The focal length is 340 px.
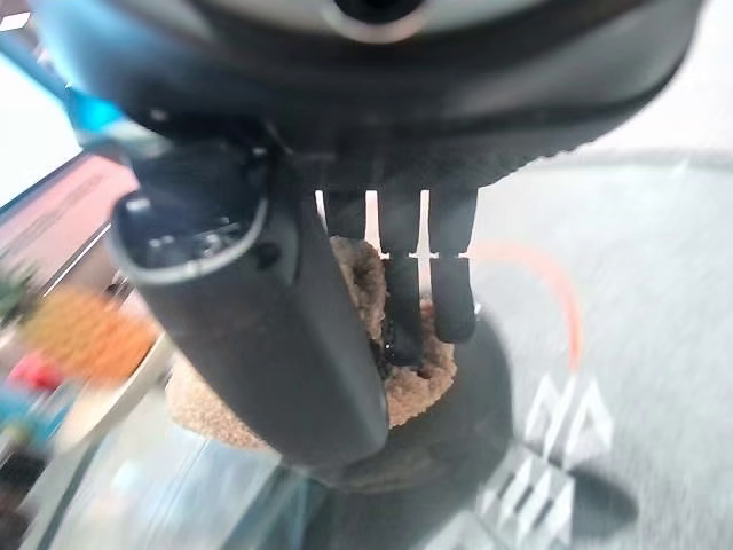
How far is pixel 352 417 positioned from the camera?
81 mm

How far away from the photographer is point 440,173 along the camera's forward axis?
6.8 centimetres

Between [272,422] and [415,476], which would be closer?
[272,422]

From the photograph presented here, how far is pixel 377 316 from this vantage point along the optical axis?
0.343ft

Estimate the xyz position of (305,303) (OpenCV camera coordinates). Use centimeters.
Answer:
(-1.0, 0.3, 5.9)

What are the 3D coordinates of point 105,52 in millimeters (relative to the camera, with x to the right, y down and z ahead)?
(-31, -28, 41)

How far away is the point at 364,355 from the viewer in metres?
0.079

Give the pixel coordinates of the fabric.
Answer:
(418,391)

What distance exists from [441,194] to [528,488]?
0.106 m

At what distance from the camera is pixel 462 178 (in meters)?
0.071

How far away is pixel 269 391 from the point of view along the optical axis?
0.070 metres

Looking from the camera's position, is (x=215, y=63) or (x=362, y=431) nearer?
(x=215, y=63)

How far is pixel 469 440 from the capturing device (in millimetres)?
142

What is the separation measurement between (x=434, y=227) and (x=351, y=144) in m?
0.056

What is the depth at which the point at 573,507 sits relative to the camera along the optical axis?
109 millimetres

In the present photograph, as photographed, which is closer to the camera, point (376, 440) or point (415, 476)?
point (376, 440)
